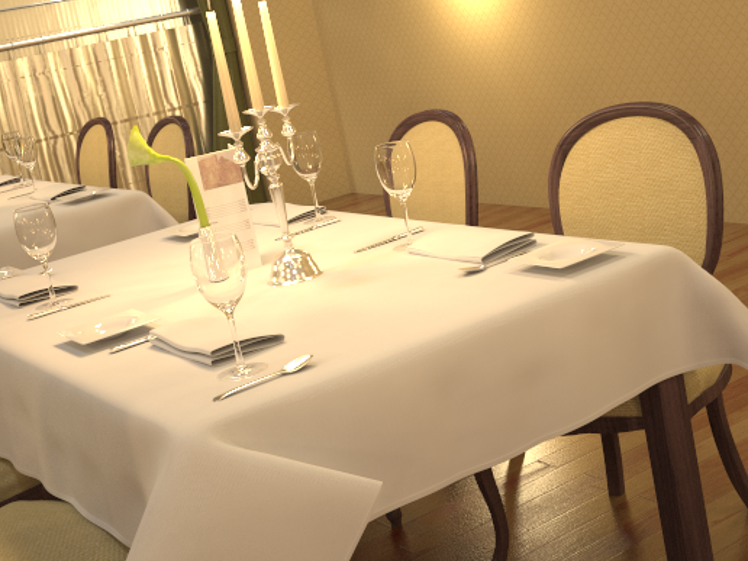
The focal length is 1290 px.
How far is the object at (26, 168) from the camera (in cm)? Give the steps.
Edges: (29, 136), (31, 198)
Actual size ≈ 23.7 cm
Size in pixels = sqrt((31 - 29)^2 + (198 - 136)^2) = 62 px
Distance = focal length * actual size / size in pixels = 1290 * 23.7 / 62 = 493.1 cm
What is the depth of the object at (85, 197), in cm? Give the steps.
Edges: (55, 200), (116, 188)
Actual size ≈ 22.2 cm
Size in pixels = sqrt((116 - 55)^2 + (200 - 188)^2) = 62 px
Distance = focal length * actual size / size in pixels = 1290 * 22.2 / 62 = 461.9 cm
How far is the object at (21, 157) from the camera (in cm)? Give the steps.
Edges: (30, 136), (33, 190)
Actual size ≈ 22.7 cm
Size in pixels = sqrt((33 - 30)^2 + (190 - 136)^2) = 54 px
Distance = focal length * actual size / size in pixels = 1290 * 22.7 / 54 = 542.3 cm
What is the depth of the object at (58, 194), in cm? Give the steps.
Edges: (31, 198), (85, 188)
Actual size ≈ 20.6 cm
Size in pixels = sqrt((85 - 31)^2 + (198 - 188)^2) = 55 px
Distance = focal length * actual size / size in pixels = 1290 * 20.6 / 55 = 483.2 cm
